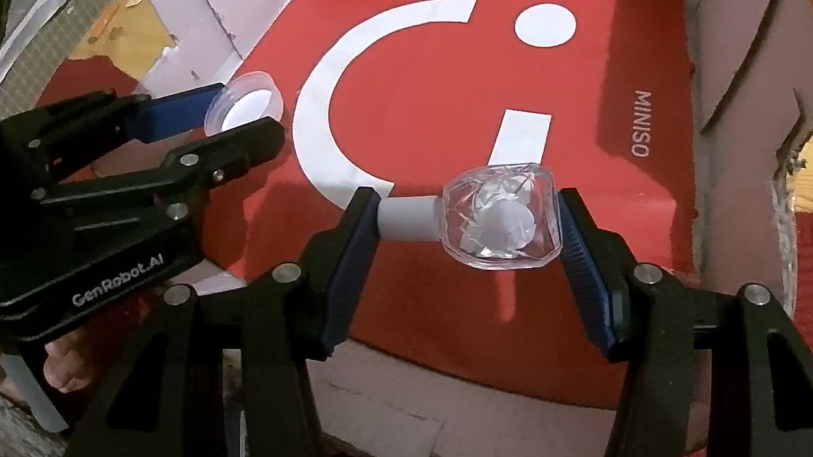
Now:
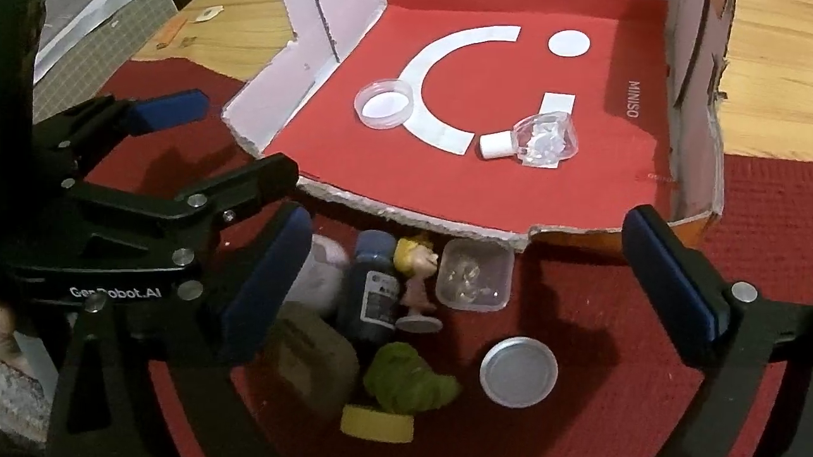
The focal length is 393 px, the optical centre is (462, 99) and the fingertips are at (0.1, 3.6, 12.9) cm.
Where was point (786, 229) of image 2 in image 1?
out of view
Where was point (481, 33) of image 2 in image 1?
[421, 10]
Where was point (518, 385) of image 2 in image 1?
out of view
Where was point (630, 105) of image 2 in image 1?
[637, 134]
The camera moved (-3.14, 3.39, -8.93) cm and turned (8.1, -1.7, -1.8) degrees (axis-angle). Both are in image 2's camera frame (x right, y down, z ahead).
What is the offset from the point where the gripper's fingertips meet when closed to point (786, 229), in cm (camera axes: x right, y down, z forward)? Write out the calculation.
In image 1: out of view, so can't triangulate
Estimated depth: about 15.3 cm
Right of the camera: about 18.0 cm
Down from the camera: about 7.3 cm
Offset = (right, down, depth) - fingertips = (18.0, 7.3, 15.3) - (0.1, 3.6, 12.9) = (17.9, 3.7, 2.4) cm
Between the fingers? no
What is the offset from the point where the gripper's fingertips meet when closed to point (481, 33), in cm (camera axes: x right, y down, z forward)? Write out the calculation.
In image 1: (421, 10)
Lens distortion: small
With the camera's turn undone = (421, 10) rotated by (-8.1, 1.7, 1.8) degrees = (435, 66)
Parallax in x = 435 - 481 = -46 px
Pixels from centre = 435 - 462 = -27 px
Depth = (focal length * move right - pixels from centre * move ahead) / parallax = (393 * (-3.14) - (-27) * (-8.93)) / (-46) = (-1234.02 - 241.11) / (-46) = -1475.13 / (-46) = 32.1 cm
Right of the camera = (x - centre x) * depth / focal length = (481 - 462) * 32.1 / 393 = 1.6 cm
Down from the camera = (y - centre y) * depth / focal length = (33 - 99) * 32.1 / 393 = -5.4 cm
Offset = (right, down, depth) - fingertips = (1.6, -5.4, 32.1) - (0.1, 3.6, 12.9) = (1.5, -9.0, 19.2) cm
Between the fingers? no
